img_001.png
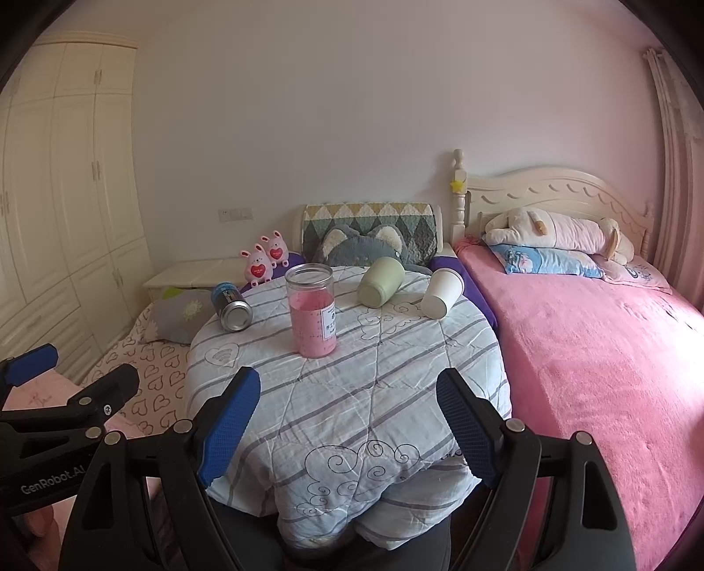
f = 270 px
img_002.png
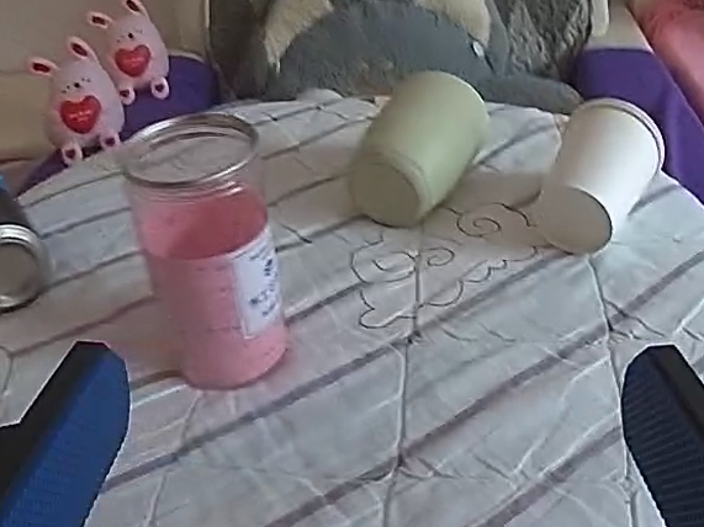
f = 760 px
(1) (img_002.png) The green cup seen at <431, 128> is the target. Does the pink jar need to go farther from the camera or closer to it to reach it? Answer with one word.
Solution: farther
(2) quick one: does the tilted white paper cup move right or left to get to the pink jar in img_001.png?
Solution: left
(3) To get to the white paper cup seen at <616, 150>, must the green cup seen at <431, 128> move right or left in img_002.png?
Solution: right
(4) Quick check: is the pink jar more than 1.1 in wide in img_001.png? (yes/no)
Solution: yes
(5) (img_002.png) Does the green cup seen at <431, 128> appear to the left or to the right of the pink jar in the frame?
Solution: right
